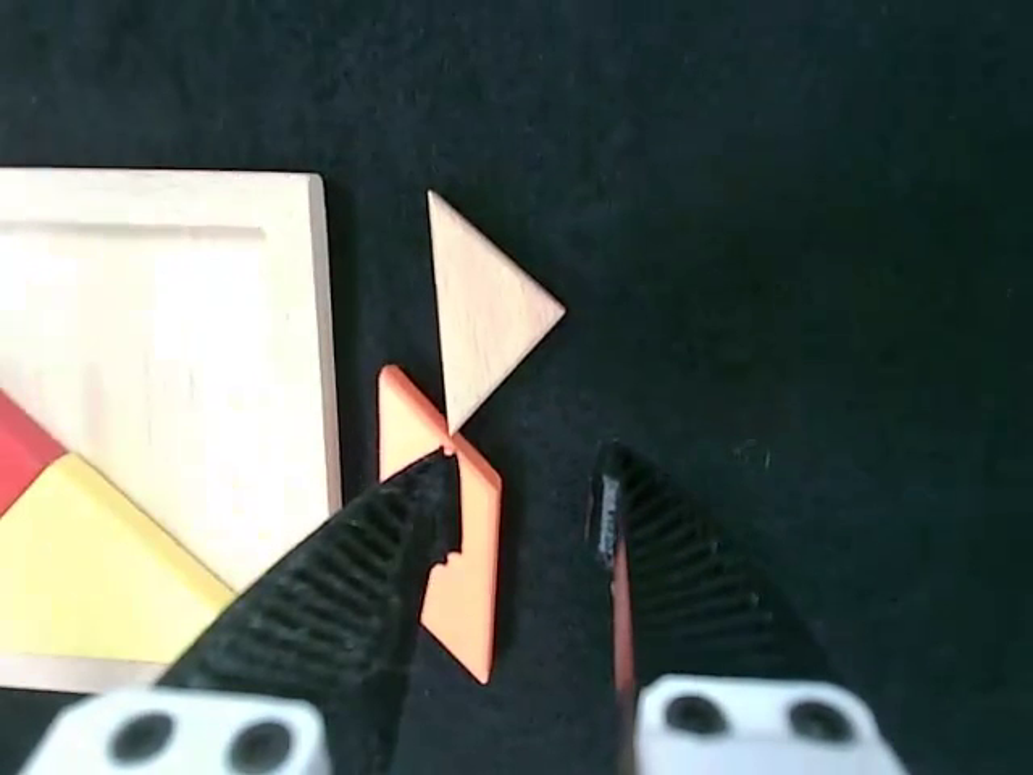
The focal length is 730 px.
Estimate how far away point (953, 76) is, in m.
0.13
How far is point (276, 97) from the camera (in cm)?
14.2
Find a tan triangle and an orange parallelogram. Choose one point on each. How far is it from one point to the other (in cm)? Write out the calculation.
Tan triangle: at (476, 305), depth ≈ 14.1 cm
Orange parallelogram: at (460, 567), depth ≈ 16.1 cm
Gap across the image ≈ 5.6 cm
Depth gap = 16.1 − 14.1 = 2.0 cm
Total distance = √(gap across the image² + depth gap²) = √(5.6² + 2.0²) = 5.9 cm
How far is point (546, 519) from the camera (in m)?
0.16
